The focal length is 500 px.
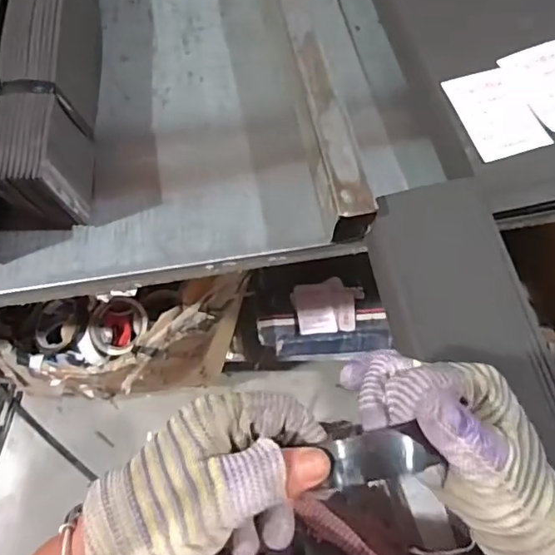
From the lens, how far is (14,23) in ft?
1.594

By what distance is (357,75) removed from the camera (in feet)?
1.941

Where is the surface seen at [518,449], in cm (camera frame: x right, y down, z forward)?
(11.7, 7.8, 27.2)

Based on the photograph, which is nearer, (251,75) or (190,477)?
(190,477)

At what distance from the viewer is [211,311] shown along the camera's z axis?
2.697 ft

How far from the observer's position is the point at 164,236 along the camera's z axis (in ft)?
1.793

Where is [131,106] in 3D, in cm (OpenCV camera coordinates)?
(-18.3, -21.7, 58.5)

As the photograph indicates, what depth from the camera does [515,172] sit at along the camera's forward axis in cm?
50.3

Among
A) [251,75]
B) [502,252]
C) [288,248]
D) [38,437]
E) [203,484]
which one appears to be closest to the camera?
[203,484]

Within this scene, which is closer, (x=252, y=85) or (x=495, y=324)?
(x=495, y=324)

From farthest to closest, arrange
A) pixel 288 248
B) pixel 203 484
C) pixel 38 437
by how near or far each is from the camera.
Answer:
pixel 38 437
pixel 288 248
pixel 203 484

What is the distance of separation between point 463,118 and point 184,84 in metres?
0.339

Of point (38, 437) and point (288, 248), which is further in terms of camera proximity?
point (38, 437)

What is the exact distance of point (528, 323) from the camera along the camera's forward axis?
18.40 inches

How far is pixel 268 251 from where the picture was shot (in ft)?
1.780

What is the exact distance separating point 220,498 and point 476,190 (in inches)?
15.52

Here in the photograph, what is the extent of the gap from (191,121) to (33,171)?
0.214m

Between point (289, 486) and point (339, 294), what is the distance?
86.7cm

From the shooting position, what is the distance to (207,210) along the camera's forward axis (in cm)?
55.4

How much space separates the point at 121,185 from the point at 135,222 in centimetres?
5.1

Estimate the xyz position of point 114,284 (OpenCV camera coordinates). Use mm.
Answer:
(-186, 2, 568)

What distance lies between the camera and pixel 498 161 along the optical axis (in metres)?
0.504

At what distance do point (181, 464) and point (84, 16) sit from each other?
563mm
